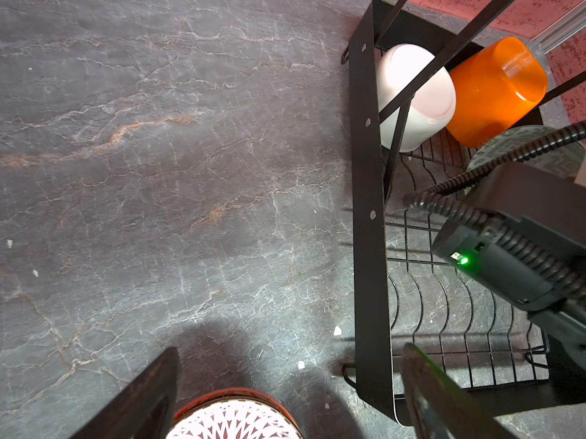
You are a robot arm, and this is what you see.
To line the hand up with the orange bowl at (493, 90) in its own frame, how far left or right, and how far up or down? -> Right: 0.245 m, then up: 0.083 m
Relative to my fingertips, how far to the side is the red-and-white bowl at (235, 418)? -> Left: 0.034 m
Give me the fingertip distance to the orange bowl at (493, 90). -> 0.367 m
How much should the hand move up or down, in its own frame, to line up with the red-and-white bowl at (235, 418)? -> Down: 0.089 m
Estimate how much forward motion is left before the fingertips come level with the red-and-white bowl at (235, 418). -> 0.026 m
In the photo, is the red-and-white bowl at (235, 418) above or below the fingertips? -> Below
